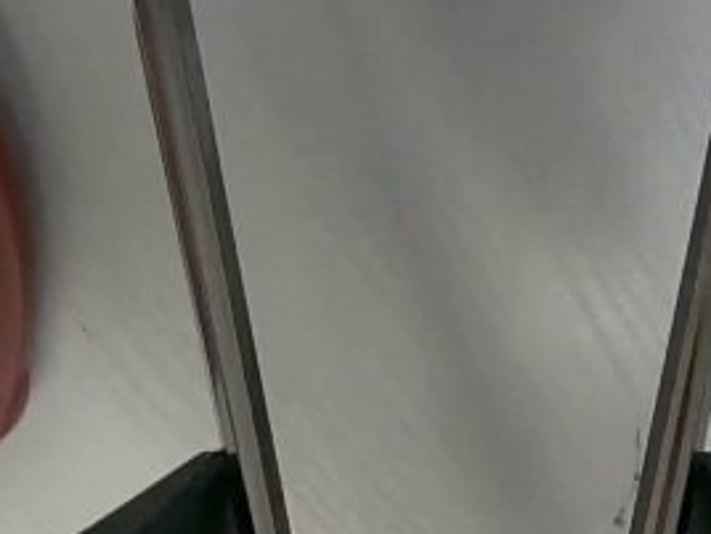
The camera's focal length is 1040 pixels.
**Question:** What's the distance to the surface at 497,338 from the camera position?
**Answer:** About 7.9 in from the camera.

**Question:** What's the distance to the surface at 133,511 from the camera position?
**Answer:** About 4.8 in from the camera.

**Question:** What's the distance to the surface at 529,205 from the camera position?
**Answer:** About 7.6 in from the camera.

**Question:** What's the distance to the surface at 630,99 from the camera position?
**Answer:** About 7.3 in from the camera.

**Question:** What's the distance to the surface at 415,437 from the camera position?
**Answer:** About 8.3 in from the camera.

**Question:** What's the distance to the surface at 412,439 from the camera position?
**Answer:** About 8.3 in from the camera.

